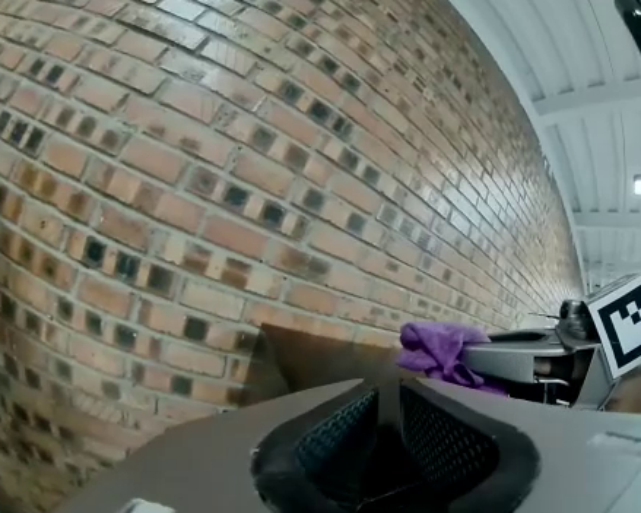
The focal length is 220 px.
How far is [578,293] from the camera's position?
1.854 m

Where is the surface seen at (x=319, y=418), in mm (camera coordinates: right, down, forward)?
(-3, 57, 68)

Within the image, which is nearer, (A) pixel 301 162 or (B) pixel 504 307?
(A) pixel 301 162

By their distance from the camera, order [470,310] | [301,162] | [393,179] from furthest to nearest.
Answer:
[470,310] > [393,179] > [301,162]

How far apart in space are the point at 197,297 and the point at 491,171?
1016mm

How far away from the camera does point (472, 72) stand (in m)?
0.602

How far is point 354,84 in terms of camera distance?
0.452 metres

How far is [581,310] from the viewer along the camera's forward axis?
0.360 ft

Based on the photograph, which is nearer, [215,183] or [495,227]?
[215,183]

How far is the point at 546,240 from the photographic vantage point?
3.216 feet

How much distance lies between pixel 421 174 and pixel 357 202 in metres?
0.226

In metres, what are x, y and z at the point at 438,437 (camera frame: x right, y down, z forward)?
(0.040, 0.069, 0.060)

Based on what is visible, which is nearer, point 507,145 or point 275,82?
point 275,82

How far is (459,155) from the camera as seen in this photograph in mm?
593

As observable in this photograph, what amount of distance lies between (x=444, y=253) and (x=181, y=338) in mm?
685

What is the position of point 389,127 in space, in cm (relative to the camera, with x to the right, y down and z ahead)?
(15.8, -33.0, 49.4)

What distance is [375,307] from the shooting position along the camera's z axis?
520 mm

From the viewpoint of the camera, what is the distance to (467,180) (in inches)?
24.27

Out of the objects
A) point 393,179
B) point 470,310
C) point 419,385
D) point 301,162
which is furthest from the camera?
point 470,310

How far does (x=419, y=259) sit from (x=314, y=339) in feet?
1.160

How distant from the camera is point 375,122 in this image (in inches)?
18.94

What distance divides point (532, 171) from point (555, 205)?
624 millimetres

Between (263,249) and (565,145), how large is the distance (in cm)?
247.6
